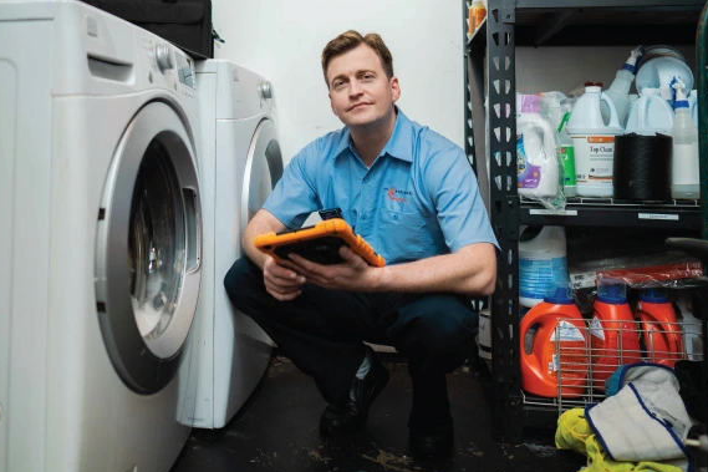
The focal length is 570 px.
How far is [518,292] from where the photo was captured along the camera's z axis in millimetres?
1388

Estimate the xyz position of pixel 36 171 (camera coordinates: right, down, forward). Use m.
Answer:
(-0.48, -0.10, 0.87)

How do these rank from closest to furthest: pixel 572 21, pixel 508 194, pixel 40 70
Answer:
1. pixel 40 70
2. pixel 508 194
3. pixel 572 21

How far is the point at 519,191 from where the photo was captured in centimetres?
144

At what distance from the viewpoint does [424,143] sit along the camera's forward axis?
141cm

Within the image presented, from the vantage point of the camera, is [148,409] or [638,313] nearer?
[148,409]

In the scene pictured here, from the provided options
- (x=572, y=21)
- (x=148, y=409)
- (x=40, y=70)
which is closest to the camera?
(x=40, y=70)

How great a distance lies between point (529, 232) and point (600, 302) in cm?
27

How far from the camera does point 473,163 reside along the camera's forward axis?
1926 millimetres

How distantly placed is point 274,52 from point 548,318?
1261 mm

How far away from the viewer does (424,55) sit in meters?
1.96

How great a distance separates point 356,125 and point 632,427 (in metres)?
0.89

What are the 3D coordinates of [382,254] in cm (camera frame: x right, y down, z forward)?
(7, 5, 143)

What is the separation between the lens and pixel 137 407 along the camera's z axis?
1.05 m

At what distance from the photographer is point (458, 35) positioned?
6.38ft

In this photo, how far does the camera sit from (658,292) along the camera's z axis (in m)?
1.54

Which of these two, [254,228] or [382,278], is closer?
[382,278]

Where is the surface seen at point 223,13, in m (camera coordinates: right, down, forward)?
(-0.46, -0.78, 2.01)

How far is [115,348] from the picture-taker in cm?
94

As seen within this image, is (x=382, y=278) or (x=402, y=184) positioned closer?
(x=382, y=278)

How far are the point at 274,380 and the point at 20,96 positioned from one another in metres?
1.18

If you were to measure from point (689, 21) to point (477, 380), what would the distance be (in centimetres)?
126

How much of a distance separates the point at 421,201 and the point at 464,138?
667 millimetres
